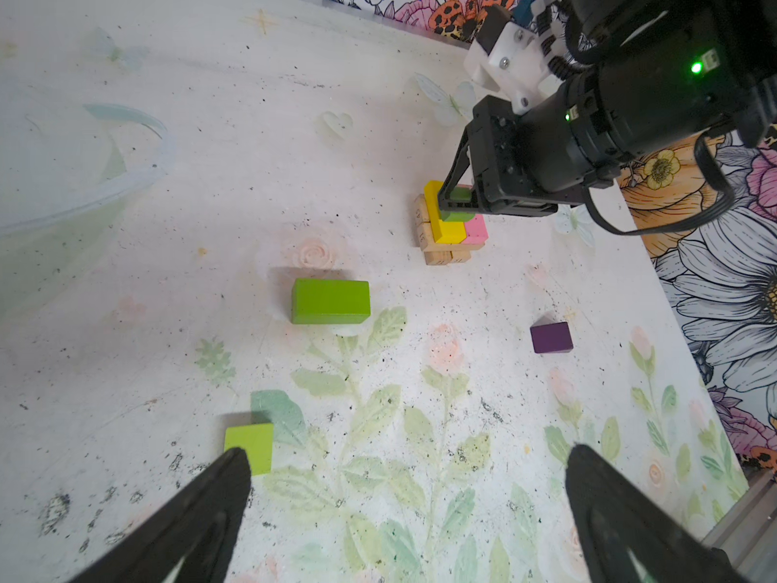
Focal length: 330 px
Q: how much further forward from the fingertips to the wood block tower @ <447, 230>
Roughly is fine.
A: About 25 centimeters
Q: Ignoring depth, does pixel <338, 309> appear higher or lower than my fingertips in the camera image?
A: Higher
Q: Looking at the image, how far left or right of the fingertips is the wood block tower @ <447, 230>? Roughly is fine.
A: Right: 4 centimeters
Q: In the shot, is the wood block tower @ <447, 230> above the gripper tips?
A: Yes
